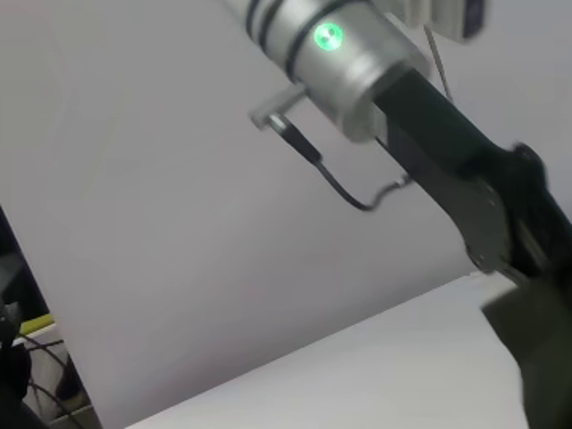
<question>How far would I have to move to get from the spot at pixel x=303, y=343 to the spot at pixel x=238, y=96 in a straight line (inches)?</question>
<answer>9.2 inches</answer>
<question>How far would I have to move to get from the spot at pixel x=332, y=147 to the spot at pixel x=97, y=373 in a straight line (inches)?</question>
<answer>11.3 inches</answer>
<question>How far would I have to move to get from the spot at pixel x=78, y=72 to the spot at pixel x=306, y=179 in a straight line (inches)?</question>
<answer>8.4 inches</answer>
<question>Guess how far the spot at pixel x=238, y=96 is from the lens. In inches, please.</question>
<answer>32.9 inches</answer>
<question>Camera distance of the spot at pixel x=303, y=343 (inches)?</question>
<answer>35.1 inches</answer>
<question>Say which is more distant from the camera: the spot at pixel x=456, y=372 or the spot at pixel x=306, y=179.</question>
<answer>The spot at pixel x=306, y=179</answer>
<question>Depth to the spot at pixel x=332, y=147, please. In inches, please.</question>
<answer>33.8 inches</answer>
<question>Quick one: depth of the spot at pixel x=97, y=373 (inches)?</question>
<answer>34.5 inches</answer>
